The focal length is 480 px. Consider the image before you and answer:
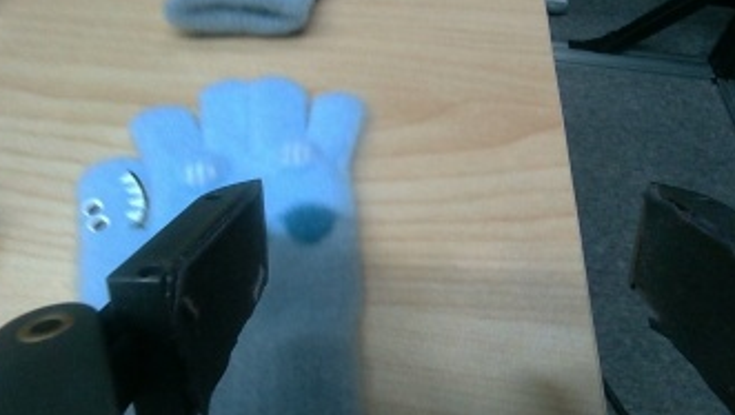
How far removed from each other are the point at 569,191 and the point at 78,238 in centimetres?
14.6

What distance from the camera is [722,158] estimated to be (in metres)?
0.978

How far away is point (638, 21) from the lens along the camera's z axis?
1.121 m

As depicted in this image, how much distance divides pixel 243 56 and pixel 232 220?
135mm

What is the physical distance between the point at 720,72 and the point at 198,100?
1394 mm

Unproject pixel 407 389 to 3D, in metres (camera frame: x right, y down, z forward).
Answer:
(0.010, 0.044, 0.118)

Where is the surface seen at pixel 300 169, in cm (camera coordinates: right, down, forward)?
(-2.0, -1.1, 14.6)

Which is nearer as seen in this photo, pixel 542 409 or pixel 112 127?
pixel 542 409

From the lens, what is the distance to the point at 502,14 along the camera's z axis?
21.4 centimetres

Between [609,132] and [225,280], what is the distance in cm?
112.4

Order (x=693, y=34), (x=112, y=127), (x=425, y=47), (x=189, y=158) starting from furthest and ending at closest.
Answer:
1. (x=693, y=34)
2. (x=425, y=47)
3. (x=112, y=127)
4. (x=189, y=158)

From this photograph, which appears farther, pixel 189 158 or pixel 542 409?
pixel 189 158

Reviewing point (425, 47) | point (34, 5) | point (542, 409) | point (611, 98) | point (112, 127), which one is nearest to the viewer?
point (542, 409)

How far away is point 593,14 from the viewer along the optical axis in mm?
1318

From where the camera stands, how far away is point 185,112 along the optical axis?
17.0cm

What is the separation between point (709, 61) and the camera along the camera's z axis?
3.860ft

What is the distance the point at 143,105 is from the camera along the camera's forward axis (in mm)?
182

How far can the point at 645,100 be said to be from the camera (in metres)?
1.092

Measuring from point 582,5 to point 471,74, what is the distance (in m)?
1.405

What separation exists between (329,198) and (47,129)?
110mm

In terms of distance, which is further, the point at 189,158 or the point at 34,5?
the point at 34,5

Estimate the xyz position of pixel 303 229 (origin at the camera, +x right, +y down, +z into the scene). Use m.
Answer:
(-0.017, 0.006, 0.131)

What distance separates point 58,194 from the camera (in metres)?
0.157
